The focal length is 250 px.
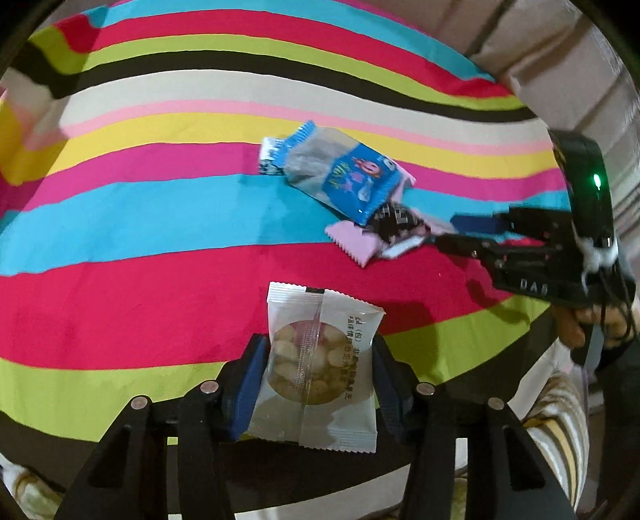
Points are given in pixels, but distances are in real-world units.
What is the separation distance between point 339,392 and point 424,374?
0.252 feet

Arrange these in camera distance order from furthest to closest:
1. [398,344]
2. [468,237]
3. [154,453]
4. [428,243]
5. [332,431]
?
[428,243], [468,237], [398,344], [332,431], [154,453]

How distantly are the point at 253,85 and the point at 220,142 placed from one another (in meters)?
0.107

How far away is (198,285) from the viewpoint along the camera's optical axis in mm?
127

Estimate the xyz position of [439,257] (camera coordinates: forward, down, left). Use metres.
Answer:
(0.192, -0.003, -0.100)

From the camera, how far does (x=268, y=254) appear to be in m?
0.149

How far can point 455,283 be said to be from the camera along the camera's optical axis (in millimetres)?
185

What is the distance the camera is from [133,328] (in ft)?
0.338

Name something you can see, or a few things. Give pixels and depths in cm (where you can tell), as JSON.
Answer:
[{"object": "striped cloth", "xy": [159, 279], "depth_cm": 12.1}, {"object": "blue cartoon snack bag", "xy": [341, 174], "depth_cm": 15.4}, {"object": "striped cushion", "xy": [564, 433]}]

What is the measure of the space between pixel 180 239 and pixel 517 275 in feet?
0.700

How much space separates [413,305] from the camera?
161 millimetres

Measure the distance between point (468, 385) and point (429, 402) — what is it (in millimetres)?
120

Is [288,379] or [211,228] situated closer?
[288,379]

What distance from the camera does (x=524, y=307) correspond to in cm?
20.6

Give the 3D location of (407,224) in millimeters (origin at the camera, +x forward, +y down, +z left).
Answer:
(166, -25, -61)

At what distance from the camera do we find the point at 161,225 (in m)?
0.135

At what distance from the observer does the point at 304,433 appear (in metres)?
0.086

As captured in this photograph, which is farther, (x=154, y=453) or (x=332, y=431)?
(x=332, y=431)
